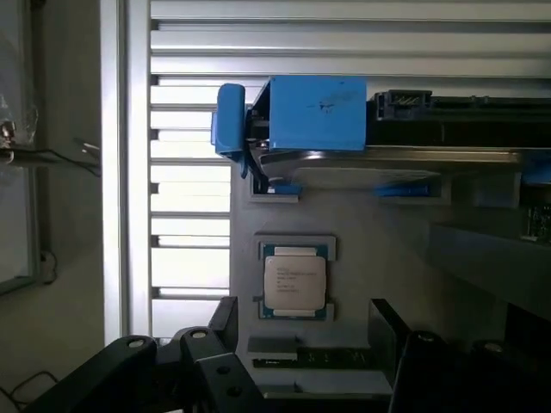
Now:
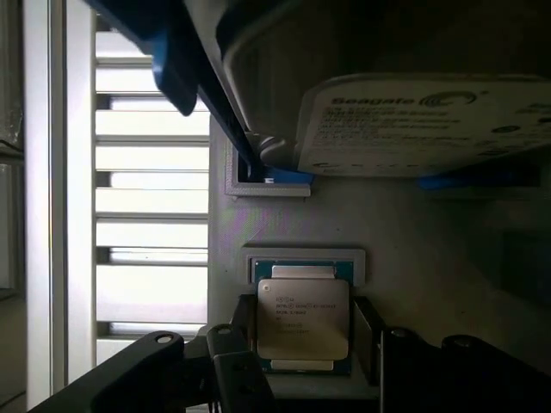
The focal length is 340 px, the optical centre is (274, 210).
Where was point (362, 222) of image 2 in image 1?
[334, 218]
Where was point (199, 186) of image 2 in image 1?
[223, 193]
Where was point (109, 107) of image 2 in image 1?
[158, 138]
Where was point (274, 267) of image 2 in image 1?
[275, 248]
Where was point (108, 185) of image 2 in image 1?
[157, 192]
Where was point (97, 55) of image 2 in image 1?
[151, 102]
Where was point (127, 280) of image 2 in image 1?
[173, 258]
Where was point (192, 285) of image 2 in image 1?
[218, 261]
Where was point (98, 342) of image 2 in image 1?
[153, 301]
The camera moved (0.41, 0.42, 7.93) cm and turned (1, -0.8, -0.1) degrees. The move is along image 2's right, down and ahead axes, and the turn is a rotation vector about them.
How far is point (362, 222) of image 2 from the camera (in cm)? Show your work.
Same point in image 1: (334, 218)
Lens distortion: small
Without the rotation = (334, 218) rotated by (-1, 0.8, 0.1) degrees = (339, 224)
Parallax in x = 339 - 362 = -23 px
Pixels from centre = 339 - 274 = 65 px
Depth = (focal length * move right - pixels from centre * move ahead) / parallax = (340 * 0.41 - 65 * 7.93) / (-23) = (139.4 - 515.45) / (-23) = -376.05 / (-23) = 16.4 cm
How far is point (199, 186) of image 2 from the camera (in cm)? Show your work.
Same point in image 1: (223, 193)
Lens distortion: small
Without the rotation = (223, 193) rotated by (-1, 0.8, 0.1) degrees = (228, 199)
Parallax in x = 228 - 199 = 29 px
Pixels from centre = 228 - 274 = -46 px
Depth = (focal length * move right - pixels from centre * move ahead) / parallax = (340 * 0.41 - (-46) * 7.93) / 29 = (139.4 - (-364.78)) / 29 = 504.18 / 29 = 17.4 cm
